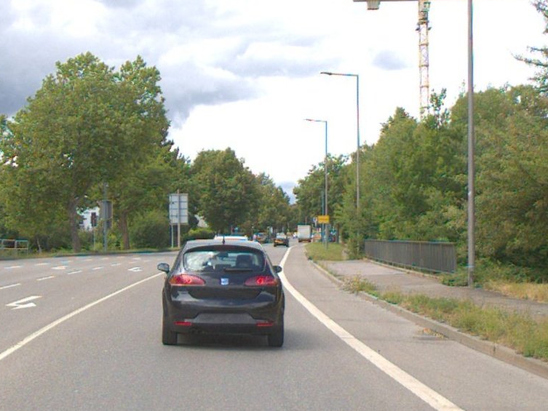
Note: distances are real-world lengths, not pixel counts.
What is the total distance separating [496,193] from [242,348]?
1922 centimetres

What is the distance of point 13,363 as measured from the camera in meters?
13.2

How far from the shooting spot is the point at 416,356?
1502cm

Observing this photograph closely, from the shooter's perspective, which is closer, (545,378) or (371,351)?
(545,378)

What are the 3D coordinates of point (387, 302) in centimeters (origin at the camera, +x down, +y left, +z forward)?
(206, -251, 2617)

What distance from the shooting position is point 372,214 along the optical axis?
2556 inches

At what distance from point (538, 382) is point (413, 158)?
47369mm

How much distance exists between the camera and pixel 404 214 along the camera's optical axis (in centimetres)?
6134

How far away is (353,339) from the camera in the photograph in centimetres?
1719

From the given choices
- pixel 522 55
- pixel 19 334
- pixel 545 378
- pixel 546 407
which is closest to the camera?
pixel 546 407

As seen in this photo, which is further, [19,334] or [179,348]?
[19,334]

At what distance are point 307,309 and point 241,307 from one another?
8.37 m

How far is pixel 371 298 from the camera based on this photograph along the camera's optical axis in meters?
27.6

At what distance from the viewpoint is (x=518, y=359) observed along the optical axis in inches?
582

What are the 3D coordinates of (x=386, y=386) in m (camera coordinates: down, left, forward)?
(1.72, -1.10, 11.70)

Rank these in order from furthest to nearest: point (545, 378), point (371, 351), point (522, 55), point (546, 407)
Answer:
point (522, 55)
point (371, 351)
point (545, 378)
point (546, 407)

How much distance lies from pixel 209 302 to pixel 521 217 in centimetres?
1946

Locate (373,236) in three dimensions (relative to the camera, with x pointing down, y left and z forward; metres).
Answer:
(1.50, -4.98, 59.25)

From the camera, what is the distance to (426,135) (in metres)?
61.9

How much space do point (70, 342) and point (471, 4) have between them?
19.0 meters

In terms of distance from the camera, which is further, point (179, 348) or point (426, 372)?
point (179, 348)

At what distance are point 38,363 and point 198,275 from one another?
297 centimetres

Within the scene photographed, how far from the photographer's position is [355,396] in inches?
440
